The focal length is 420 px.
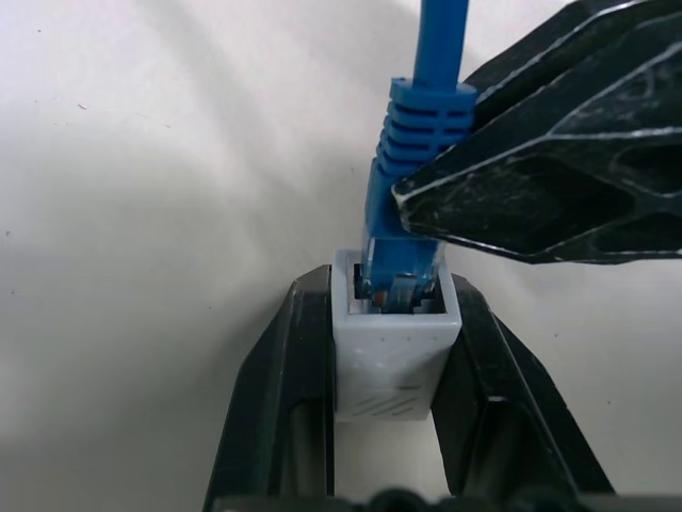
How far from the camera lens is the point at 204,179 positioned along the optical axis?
0.11 meters

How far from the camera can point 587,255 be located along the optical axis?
0.06 metres

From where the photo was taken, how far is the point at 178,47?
0.12m

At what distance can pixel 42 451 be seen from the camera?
8.0cm

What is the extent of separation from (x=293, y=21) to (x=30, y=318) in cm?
12.1

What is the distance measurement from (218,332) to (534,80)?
0.08 meters

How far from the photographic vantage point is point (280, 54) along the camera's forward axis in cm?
13.5

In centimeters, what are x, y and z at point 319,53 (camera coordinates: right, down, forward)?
(-0.7, -6.9, 14.1)

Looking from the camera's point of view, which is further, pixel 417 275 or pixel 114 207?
pixel 114 207

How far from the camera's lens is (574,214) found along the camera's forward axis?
6.1cm

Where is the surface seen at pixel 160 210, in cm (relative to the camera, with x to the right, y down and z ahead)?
(-4.4, -1.2, 10.3)

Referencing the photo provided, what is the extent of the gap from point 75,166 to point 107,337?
0.04 meters

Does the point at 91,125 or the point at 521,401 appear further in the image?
the point at 91,125

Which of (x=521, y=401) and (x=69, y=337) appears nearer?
(x=521, y=401)

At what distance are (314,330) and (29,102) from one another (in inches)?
3.80

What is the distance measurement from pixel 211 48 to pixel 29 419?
4.30 inches

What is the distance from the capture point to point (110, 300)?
0.304 feet

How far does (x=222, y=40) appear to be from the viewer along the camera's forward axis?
0.13 meters

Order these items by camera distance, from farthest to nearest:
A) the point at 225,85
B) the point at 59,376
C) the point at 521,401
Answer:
the point at 225,85
the point at 59,376
the point at 521,401

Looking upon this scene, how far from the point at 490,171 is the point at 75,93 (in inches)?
4.29

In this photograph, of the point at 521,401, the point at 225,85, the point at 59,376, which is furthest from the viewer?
the point at 225,85

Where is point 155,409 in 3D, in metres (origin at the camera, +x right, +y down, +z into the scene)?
(-0.039, 0.032, 0.087)

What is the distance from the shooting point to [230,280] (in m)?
0.10
